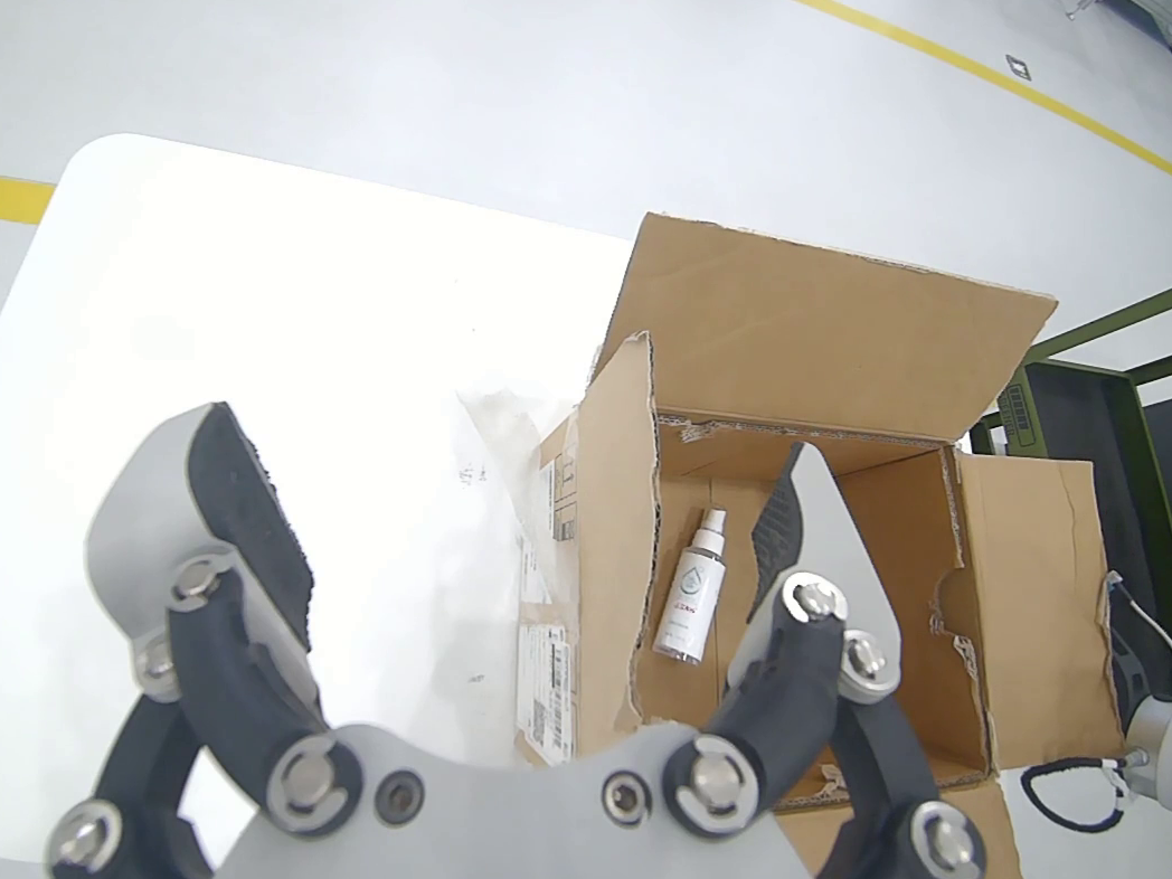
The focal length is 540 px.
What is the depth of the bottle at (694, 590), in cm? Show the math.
Real span ≈ 13.7 cm
Opposite edges: (675, 658), (718, 509)
Span in pixels = √((718 - 675)² + (658 - 509)²) = 155 px
Distance from the camera = focal length · real span / span in pixels = 540 · 13.7 / 155 = 47.7 cm
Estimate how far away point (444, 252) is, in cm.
53.1
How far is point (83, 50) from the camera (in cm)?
116.0
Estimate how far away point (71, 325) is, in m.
0.432
